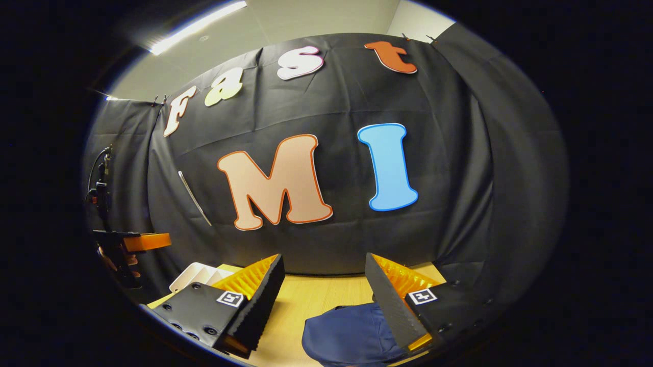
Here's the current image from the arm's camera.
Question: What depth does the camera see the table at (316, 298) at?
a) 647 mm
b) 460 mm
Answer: b

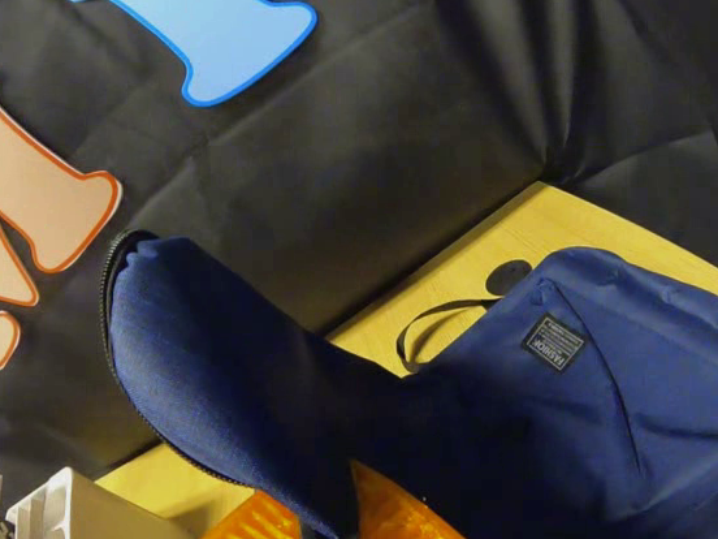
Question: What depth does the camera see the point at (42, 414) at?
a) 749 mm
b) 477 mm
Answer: b

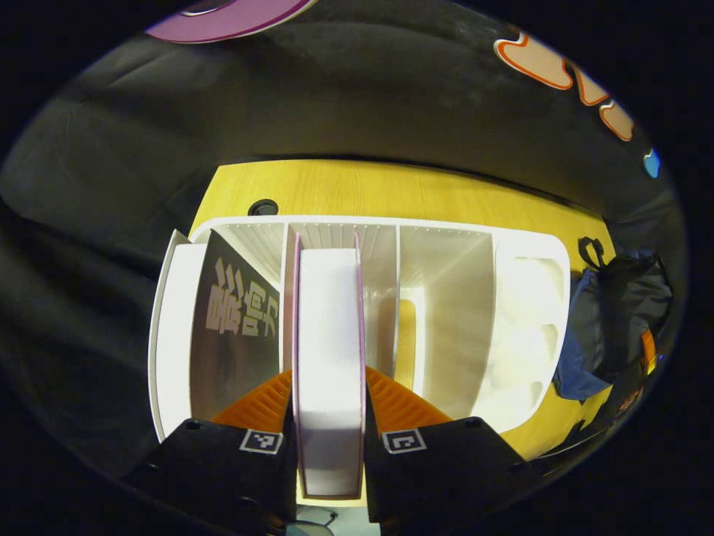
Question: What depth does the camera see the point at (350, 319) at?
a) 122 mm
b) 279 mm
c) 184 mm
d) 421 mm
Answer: a

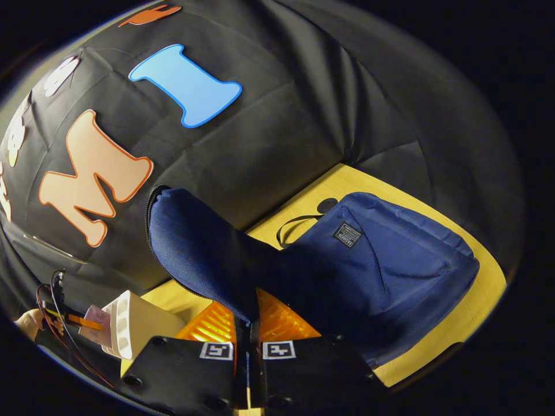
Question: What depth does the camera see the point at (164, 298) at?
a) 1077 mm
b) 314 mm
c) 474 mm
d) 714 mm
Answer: c

